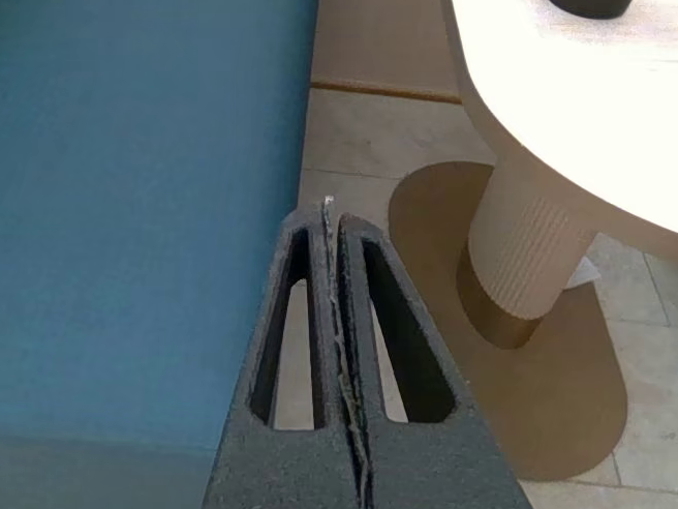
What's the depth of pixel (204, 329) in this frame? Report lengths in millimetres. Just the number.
606
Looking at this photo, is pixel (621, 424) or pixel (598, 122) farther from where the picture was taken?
pixel (621, 424)
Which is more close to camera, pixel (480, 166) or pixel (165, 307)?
pixel (165, 307)
